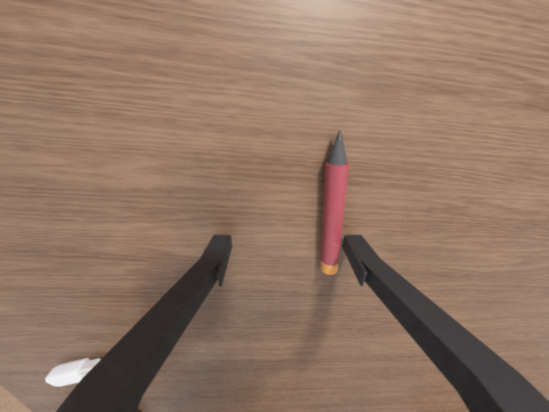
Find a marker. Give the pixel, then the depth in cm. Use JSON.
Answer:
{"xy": [334, 206], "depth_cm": 10.7}

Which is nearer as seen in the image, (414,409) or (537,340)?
(537,340)

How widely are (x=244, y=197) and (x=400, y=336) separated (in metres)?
0.208

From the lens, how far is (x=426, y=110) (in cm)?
9.7

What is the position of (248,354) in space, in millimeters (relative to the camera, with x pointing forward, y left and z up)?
(193, 26, -146)

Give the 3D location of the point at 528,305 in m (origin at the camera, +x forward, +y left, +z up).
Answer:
(0.180, -0.232, -0.091)

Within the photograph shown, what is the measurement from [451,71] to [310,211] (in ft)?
0.303

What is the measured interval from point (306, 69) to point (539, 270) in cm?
23.9

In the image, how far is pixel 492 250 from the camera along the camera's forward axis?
144mm

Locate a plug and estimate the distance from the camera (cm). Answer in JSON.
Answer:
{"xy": [70, 372], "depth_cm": 16.9}

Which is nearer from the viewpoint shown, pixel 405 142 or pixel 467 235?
pixel 405 142

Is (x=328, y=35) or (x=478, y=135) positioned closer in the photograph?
(x=328, y=35)

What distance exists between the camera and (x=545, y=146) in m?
0.109

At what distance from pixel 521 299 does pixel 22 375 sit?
46.6 centimetres

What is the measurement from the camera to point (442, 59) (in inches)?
3.45

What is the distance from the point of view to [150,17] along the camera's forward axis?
7.6cm

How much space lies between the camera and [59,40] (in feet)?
0.255

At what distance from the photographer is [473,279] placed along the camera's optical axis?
158 millimetres

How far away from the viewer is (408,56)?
8.6cm
